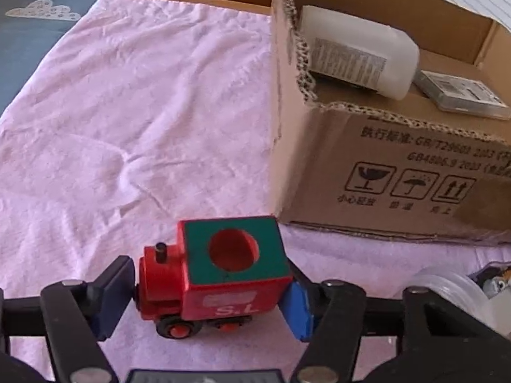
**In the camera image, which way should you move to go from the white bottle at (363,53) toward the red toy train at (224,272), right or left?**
left

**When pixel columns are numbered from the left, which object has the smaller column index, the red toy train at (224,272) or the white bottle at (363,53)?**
the red toy train

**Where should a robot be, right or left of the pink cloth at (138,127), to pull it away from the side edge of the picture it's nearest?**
right

